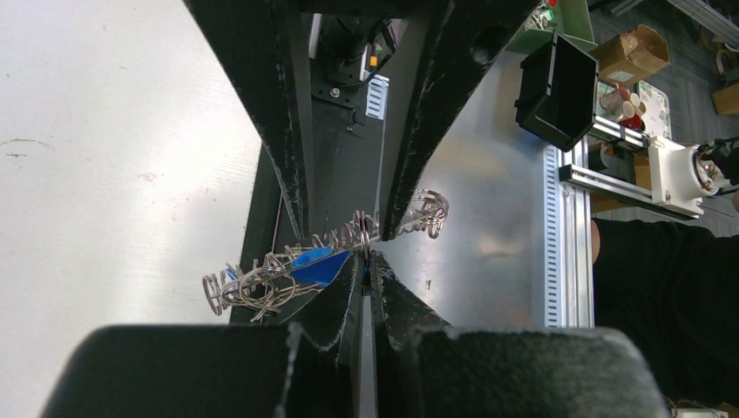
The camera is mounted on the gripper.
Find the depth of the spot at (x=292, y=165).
About 10.4 centimetres
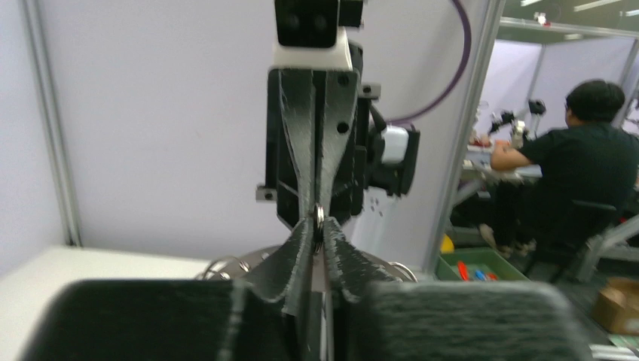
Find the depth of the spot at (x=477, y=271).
About 94.1 centimetres
